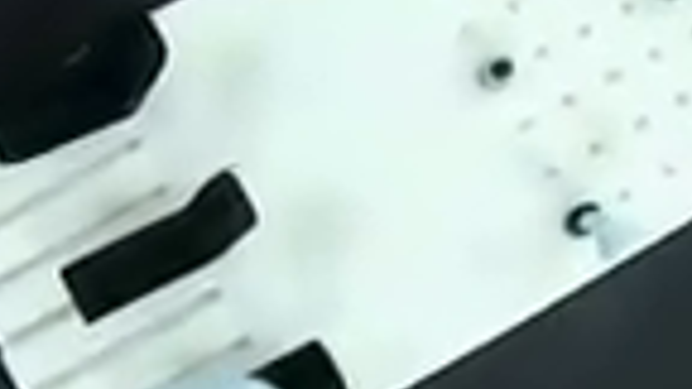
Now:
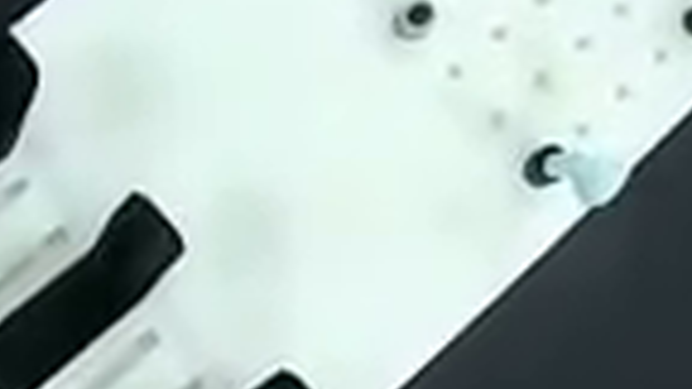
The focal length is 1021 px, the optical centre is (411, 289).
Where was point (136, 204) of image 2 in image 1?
[225, 179]
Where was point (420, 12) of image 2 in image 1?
[503, 67]
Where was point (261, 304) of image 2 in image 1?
[316, 286]
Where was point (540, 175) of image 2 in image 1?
[575, 227]
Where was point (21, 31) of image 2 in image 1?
[160, 16]
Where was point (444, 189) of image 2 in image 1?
[492, 222]
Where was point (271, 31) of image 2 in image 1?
[373, 59]
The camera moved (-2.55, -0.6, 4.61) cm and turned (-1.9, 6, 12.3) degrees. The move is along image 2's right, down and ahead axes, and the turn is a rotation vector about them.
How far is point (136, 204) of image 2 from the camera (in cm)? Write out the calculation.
In image 1: (225, 179)
Lens distortion: too large to triangulate
Depth ~ 25.2 cm
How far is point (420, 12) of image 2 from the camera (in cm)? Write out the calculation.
In image 1: (503, 67)
Lens distortion: too large to triangulate
Depth ~ 30.2 cm
